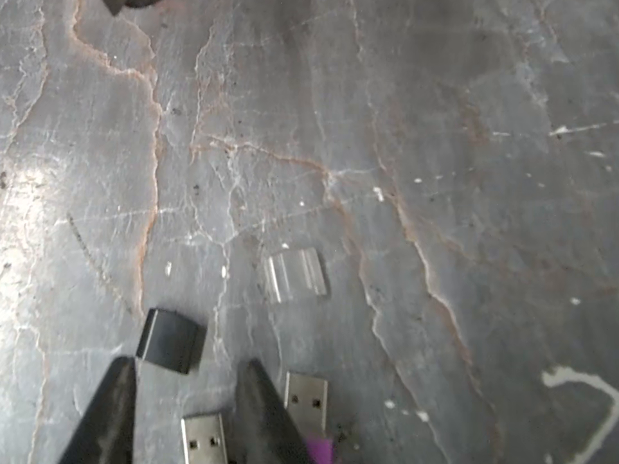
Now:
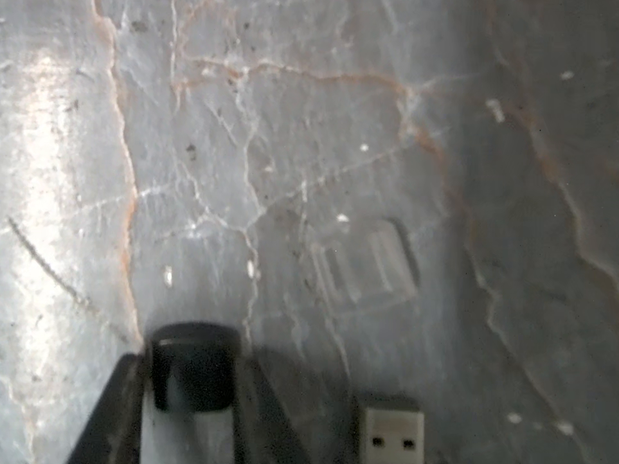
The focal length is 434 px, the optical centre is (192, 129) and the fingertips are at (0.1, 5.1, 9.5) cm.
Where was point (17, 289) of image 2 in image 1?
[62, 264]
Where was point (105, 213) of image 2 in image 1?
[134, 220]
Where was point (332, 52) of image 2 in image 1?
[287, 145]
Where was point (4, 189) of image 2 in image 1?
[70, 194]
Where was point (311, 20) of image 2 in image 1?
[277, 125]
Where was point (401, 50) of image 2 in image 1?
[326, 150]
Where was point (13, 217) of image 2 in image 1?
[71, 213]
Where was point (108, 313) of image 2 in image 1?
[122, 290]
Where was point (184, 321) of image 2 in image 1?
[174, 302]
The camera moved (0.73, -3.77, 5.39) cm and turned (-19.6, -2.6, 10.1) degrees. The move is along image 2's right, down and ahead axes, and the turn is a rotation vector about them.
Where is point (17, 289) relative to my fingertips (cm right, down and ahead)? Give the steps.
In image 1: (62, 264)
Lens distortion: small
With the camera's turn undone = (62, 264) rotated by (19.6, 2.6, -10.1) degrees = (101, 129)
Parallax in y = 129 - 289 = -160 px
Pixels from centre = 129 - 129 = 0 px
Depth = (focal length * move down - pixels from centre * move ahead) / parallax = (434 * (-3.77) - 0 * 5.39) / (-160) = (-1636.18 - 0) / (-160) = -1636.18 / (-160) = 10.2 cm
Right of the camera: about -4.1 cm
Down from the camera: about 3.5 cm
Offset = (right, down, depth) - fingertips = (-4.1, 3.5, 10.2) - (0.1, 5.1, 9.5) = (-4.2, -1.6, 0.7) cm
Between the fingers? maybe
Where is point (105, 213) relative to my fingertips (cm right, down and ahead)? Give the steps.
In image 1: (134, 220)
Lens distortion: small
With the camera's turn undone = (134, 220) rotated by (19.6, 2.6, -10.1) degrees = (158, 77)
Parallax in y = 77 - 213 = -136 px
Pixels from centre = 77 - 129 = -52 px
Depth = (focal length * move down - pixels from centre * move ahead) / parallax = (434 * (-3.77) - (-52) * 5.39) / (-136) = (-1636.18 - (-280.28)) / (-136) = -1355.9 / (-136) = 10.0 cm
Right of the camera = (x - centre x) * depth / focal length = (105 - 192) * 10.0 / 434 = -2.0 cm
Down from the camera = (y - centre y) * depth / focal length = (213 - 129) * 10.0 / 434 = 1.9 cm
Offset = (right, down, depth) - fingertips = (-2.0, 1.9, 10.0) - (0.1, 5.1, 9.5) = (-2.1, -3.2, 0.5) cm
Between the fingers? no
